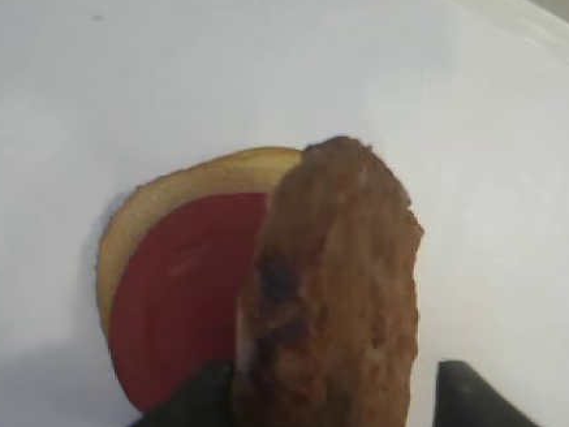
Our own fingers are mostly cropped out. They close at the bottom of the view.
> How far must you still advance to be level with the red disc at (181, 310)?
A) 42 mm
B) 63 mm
B) 63 mm
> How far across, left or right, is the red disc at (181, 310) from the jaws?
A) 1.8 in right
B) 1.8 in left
B) 1.8 in left
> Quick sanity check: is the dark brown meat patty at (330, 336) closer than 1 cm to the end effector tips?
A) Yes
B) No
B) No
